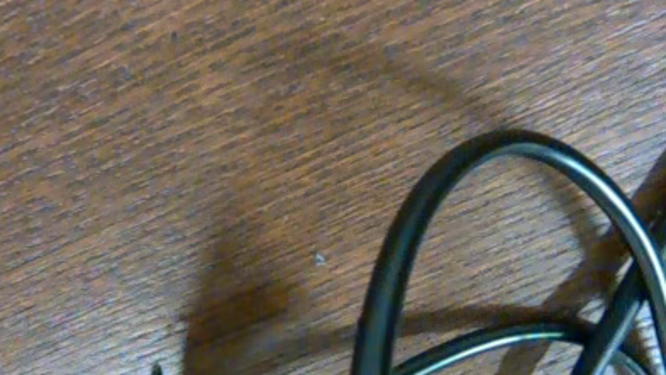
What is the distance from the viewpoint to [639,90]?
8.5cm

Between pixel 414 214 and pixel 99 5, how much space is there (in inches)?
2.26

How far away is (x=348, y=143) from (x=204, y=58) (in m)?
0.026

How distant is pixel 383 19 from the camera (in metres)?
0.083

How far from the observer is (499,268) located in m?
0.091

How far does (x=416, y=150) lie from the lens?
0.087m

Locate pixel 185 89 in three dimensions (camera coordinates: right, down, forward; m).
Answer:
(-0.023, -0.015, 0.086)

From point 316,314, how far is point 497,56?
5.0 cm

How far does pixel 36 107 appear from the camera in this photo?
87 millimetres

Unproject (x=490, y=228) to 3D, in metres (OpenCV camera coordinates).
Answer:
(0.025, 0.007, 0.089)

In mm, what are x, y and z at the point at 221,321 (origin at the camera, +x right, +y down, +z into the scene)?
(-20, 23, 94)

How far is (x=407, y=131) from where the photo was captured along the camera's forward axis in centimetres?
8.7

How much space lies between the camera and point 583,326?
0.092 m

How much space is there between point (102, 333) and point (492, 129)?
0.075 m

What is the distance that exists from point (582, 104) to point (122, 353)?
0.284ft

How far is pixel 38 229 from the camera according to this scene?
0.091m

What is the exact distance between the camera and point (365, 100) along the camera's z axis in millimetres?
86

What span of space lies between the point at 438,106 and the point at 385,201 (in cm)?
1.7
